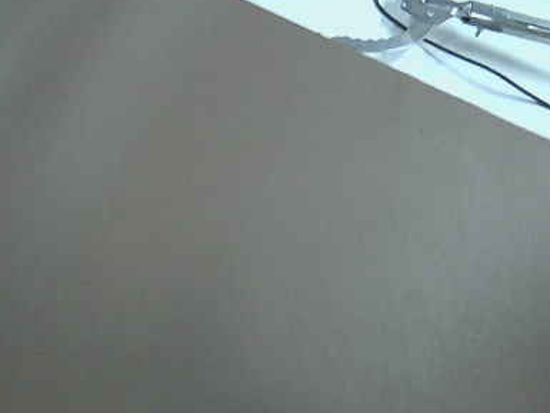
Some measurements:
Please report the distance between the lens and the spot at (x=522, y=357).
about 283 millimetres
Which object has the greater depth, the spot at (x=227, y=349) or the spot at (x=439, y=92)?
the spot at (x=439, y=92)
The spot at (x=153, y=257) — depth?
about 258 millimetres
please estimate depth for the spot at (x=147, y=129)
about 288 millimetres
